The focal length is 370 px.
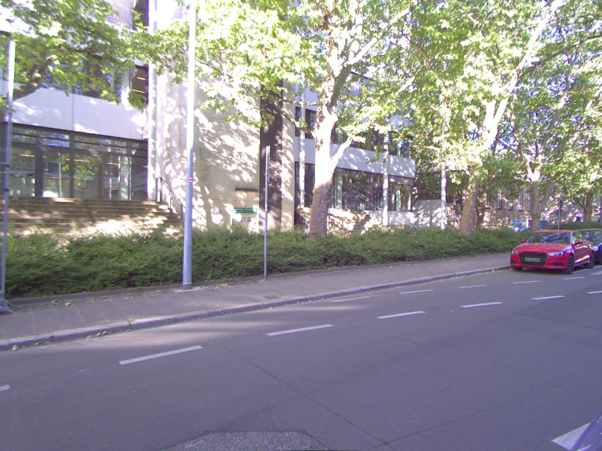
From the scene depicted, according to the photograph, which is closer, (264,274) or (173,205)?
(264,274)

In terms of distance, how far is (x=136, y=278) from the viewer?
7.78 m

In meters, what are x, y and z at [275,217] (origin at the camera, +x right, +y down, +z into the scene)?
(-1.29, -0.41, 19.29)

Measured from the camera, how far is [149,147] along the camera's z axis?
16.4m

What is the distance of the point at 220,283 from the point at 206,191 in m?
9.14

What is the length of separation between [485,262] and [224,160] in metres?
11.9

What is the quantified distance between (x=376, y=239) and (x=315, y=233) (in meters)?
3.01

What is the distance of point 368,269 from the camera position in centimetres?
1125

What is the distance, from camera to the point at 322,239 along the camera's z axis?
11248mm

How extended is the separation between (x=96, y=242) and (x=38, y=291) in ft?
5.53

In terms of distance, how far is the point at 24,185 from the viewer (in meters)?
17.3

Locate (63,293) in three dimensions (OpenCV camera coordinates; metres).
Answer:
(-4.31, 1.19, 6.99)

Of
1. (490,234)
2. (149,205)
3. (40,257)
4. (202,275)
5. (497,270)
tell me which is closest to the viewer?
(40,257)

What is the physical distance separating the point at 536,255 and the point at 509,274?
159 cm

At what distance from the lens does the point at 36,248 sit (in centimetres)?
757

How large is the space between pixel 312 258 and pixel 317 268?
0.94 ft

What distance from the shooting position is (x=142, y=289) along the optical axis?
773 cm

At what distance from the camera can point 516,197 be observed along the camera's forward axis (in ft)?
151

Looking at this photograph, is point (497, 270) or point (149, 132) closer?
point (497, 270)

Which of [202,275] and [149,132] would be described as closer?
[202,275]

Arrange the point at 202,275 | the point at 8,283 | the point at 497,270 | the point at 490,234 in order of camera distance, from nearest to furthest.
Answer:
the point at 8,283, the point at 202,275, the point at 497,270, the point at 490,234

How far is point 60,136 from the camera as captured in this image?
21896 mm

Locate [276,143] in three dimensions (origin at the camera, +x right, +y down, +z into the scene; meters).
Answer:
(-1.24, -4.06, 19.25)
